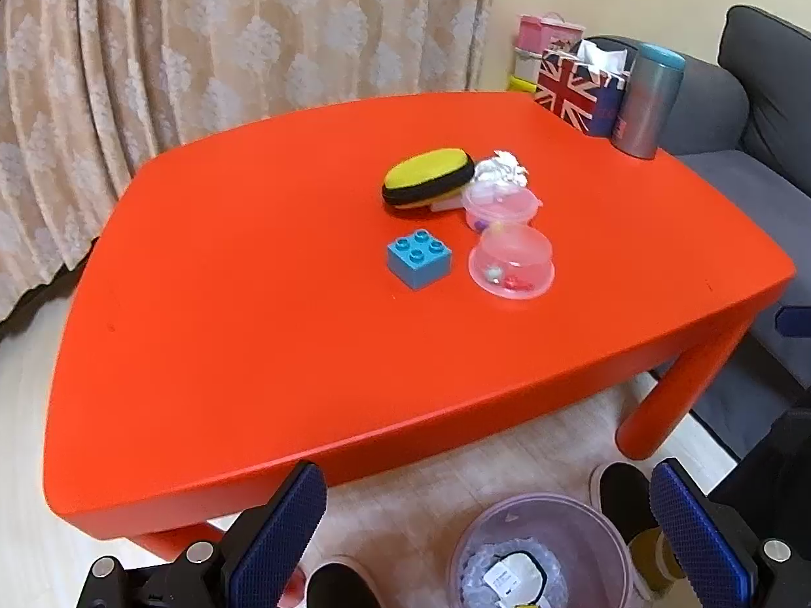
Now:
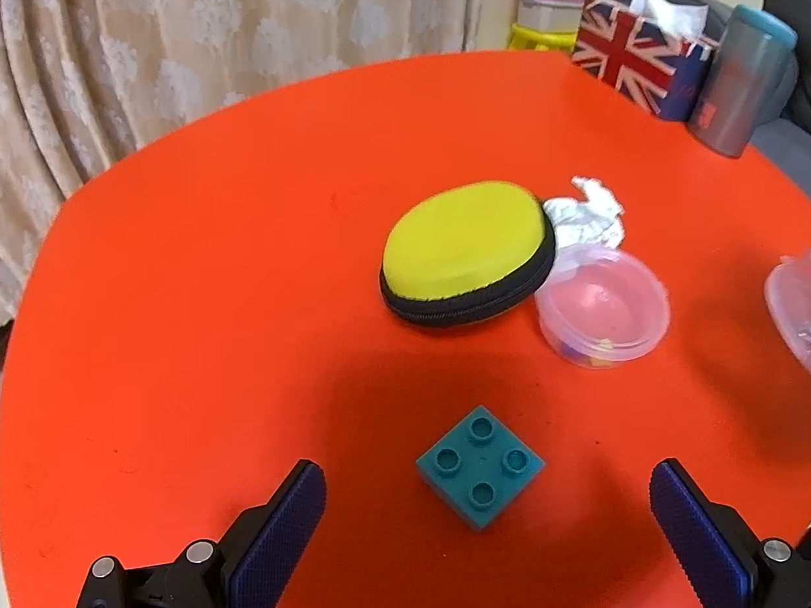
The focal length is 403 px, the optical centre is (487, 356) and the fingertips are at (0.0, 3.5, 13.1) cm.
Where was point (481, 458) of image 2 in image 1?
[419, 243]
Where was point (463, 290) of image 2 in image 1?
[419, 181]
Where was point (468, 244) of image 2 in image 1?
[426, 166]
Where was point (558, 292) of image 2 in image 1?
[477, 201]
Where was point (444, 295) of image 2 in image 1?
[410, 184]
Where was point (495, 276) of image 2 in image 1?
[436, 175]
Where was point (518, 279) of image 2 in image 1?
[448, 178]
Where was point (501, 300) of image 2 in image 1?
[439, 187]
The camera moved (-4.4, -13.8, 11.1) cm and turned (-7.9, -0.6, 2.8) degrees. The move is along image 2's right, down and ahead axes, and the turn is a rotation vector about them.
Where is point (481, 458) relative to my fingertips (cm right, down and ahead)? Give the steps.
In image 1: (419, 243)
Lens distortion: small
With the camera's turn undone = (419, 243) rotated by (7.9, 0.6, -2.8) degrees = (413, 184)
Parallax in y = 184 - 458 = -274 px
Pixels from centre = 184 - 356 = -172 px
Depth = (focal length · move down - pixels from centre · move ahead) / parallax = (403 · (-13.8) - (-172) · 11.1) / (-274) = (-5561.4 - (-1909.2)) / (-274) = -3652.2 / (-274) = 13.3 cm
Right of the camera = (x - centre x) · depth / focal length = (481 - 487) · 13.3 / 403 = -0.2 cm
Down from the camera = (y - centre y) · depth / focal length = (458 - 356) · 13.3 / 403 = 3.4 cm
Offset = (right, down, depth) - fingertips = (-0.2, 3.4, 13.3) - (0.0, 3.5, 13.1) = (-0.2, -0.1, 0.2) cm
Between the fingers? yes
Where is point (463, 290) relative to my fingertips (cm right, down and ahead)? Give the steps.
In image 1: (419, 181)
Lens distortion: too large to triangulate
Depth ≈ 14.1 cm
Right of the camera = (x - centre x) · depth / focal length = (463 - 487) · 14.1 / 403 = -0.8 cm
Down from the camera = (y - centre y) · depth / focal length = (290 - 356) · 14.1 / 403 = -2.3 cm
Offset = (right, down, depth) - fingertips = (-0.8, -2.3, 14.1) - (0.0, 3.5, 13.1) = (-0.8, -5.8, 1.0) cm
Between the fingers? no
